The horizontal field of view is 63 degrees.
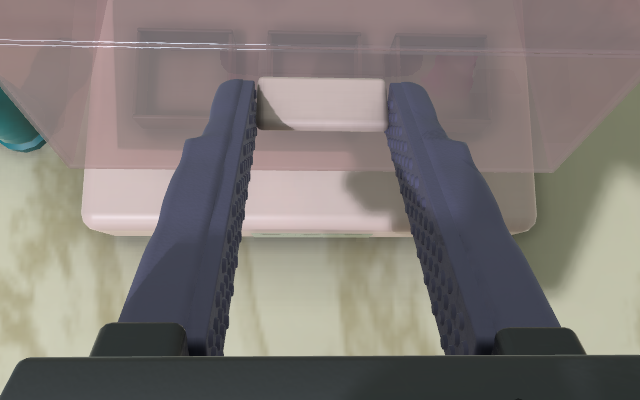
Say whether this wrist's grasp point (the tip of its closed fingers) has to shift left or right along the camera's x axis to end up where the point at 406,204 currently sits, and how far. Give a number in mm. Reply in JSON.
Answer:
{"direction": "right", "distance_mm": 21}

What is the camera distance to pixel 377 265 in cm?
28.4

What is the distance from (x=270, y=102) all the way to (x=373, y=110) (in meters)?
0.031

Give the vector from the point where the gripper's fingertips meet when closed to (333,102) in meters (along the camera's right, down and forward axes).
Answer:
(0.004, 0.000, -0.008)

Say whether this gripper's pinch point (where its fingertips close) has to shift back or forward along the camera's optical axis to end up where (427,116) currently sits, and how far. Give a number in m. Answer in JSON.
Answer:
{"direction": "back", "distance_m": 0.023}

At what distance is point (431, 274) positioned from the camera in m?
0.108

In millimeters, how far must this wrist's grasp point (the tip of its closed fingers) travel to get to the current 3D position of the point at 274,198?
89

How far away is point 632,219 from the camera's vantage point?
0.964 feet

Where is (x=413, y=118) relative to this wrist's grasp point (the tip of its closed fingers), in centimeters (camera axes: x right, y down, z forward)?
(2.5, 0.8, -2.4)

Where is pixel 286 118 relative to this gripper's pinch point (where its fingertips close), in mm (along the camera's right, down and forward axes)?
(-10, 6, -11)

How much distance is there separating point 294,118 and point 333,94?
15 mm

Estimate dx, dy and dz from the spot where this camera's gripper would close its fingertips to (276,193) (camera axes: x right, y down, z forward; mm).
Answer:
(-21, 27, 82)

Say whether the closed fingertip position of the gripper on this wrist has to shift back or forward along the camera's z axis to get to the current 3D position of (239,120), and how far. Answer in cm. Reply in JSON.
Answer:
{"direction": "back", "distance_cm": 2.8}

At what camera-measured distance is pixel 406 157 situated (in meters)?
0.133

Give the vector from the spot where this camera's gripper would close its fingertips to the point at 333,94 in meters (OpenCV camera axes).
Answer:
(0.004, -0.002, -0.007)

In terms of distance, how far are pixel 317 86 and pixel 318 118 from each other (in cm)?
1.2

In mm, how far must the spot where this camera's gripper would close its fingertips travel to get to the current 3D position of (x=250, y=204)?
93

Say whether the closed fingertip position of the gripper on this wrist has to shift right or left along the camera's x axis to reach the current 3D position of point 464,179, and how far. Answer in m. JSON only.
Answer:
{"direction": "right", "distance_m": 0.031}

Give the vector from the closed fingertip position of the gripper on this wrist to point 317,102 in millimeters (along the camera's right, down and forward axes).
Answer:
(-1, 0, -8)

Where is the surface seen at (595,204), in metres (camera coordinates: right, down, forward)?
(0.155, 0.003, 0.294)
